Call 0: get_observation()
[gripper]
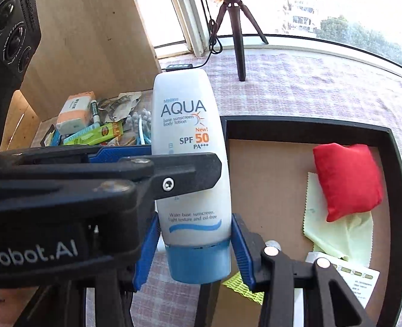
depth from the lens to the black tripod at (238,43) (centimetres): 29
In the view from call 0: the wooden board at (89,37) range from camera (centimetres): 27
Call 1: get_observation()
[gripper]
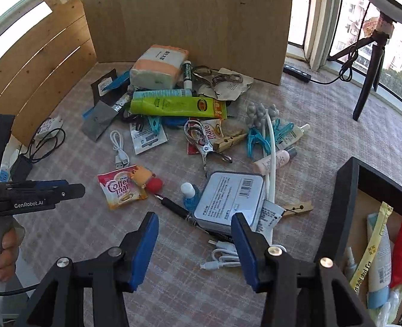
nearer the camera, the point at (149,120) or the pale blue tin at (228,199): pale blue tin at (228,199)
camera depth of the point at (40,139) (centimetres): 34
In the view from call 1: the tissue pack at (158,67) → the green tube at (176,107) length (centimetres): 9
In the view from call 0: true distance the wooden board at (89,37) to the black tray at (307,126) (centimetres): 45
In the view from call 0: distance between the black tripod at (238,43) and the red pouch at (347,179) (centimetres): 29
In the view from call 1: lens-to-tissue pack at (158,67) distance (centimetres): 28
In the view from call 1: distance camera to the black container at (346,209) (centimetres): 16
